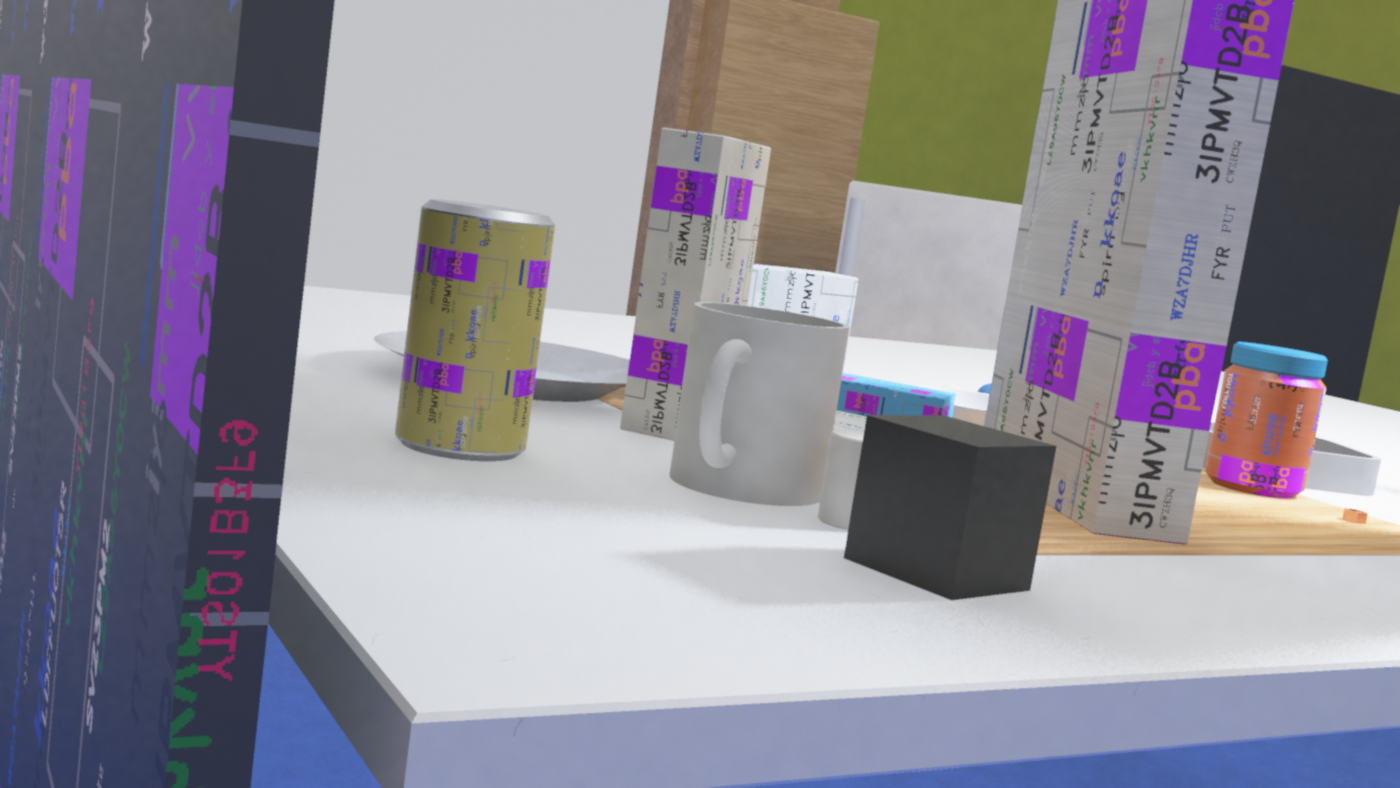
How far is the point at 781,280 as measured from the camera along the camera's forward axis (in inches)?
41.69

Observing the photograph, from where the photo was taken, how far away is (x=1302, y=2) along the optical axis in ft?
14.901

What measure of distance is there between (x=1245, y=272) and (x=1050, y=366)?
94.68 inches

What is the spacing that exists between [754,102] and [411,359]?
94.13 inches

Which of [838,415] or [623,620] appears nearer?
[623,620]

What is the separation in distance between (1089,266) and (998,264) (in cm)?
181.7

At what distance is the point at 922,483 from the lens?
23.28 inches

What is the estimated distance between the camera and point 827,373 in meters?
0.710

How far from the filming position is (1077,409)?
790mm

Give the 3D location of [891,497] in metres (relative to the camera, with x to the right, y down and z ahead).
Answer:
(0.079, 0.043, 0.604)

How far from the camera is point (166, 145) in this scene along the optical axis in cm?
39.2

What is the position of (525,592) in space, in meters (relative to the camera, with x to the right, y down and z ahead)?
(-0.061, 0.069, 0.506)

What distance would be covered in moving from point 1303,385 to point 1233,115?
286 mm

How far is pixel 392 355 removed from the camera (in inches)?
40.31

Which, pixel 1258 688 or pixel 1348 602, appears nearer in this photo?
pixel 1258 688

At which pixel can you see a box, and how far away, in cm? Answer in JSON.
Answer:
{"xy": [690, 262], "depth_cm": 83.2}

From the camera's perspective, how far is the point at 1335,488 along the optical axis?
1.025 meters

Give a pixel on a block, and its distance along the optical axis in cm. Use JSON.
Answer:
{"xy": [949, 505], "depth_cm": 58.1}

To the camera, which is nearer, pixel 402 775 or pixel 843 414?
pixel 402 775
